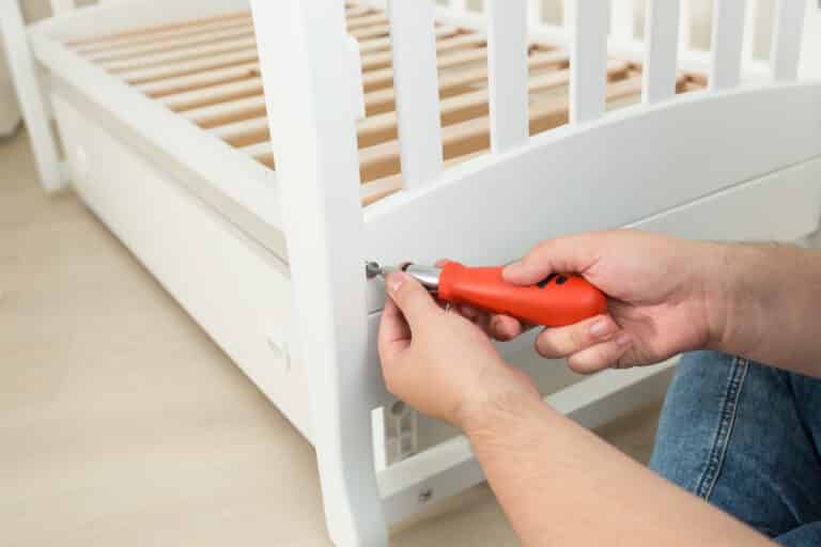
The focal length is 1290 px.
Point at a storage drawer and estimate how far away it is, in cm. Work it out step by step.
Position in the image: (191, 255)
Opposite edges: (53, 98), (310, 422)
Span in pixels = √((310 - 53)² + (422 - 98)²) = 414 px
Actual span ≈ 50.0 cm
Distance = focal length × actual span / span in pixels = 1290 × 50.0 / 414 = 155.8 cm
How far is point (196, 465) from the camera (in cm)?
144.6
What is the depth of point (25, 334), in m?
1.777
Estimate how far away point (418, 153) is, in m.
1.112
